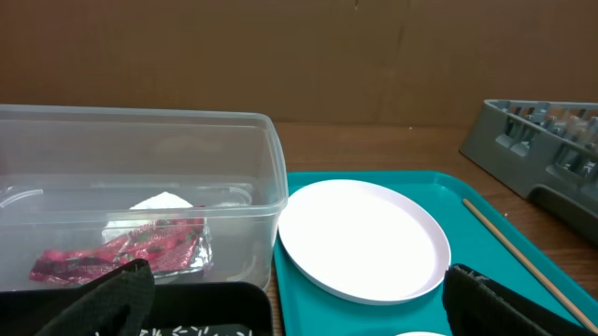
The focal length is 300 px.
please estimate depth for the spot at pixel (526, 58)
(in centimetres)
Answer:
63.4
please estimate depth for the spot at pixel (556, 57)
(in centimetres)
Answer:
64.3
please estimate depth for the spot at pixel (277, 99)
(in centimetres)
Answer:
59.8
